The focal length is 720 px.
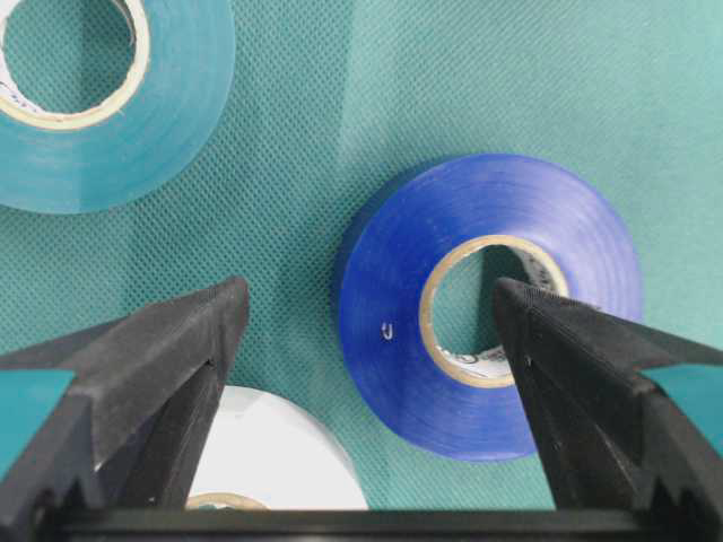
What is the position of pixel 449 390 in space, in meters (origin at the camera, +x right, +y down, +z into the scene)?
(0.023, 0.029, 0.169)

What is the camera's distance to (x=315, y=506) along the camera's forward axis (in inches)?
6.73

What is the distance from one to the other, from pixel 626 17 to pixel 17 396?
0.165 m

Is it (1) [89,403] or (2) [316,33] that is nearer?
(1) [89,403]

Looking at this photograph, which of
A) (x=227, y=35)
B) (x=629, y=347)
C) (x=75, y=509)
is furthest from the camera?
(x=227, y=35)

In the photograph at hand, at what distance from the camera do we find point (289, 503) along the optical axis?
169 mm

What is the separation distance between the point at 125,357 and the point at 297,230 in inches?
2.98

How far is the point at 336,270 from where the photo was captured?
175mm

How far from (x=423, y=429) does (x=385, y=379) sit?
0.051 feet

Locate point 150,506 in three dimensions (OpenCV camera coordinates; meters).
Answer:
(-0.034, 0.041, 0.122)

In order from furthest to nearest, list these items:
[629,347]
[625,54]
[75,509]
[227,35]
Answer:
[625,54] > [227,35] > [629,347] > [75,509]

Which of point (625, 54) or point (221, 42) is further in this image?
point (625, 54)

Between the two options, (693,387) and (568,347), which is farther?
(568,347)

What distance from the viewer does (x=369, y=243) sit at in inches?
6.35

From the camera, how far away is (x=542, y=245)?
0.167 m

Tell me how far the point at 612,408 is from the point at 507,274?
0.272 feet

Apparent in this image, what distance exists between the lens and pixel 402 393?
167 mm

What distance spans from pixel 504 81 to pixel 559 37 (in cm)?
1.8

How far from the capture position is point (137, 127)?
150 millimetres

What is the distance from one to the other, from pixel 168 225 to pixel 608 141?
0.113 meters

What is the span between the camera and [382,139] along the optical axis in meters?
0.176

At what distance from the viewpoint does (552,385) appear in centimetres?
13.7

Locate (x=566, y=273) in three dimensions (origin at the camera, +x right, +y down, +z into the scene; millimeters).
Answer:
(51, 2, 169)
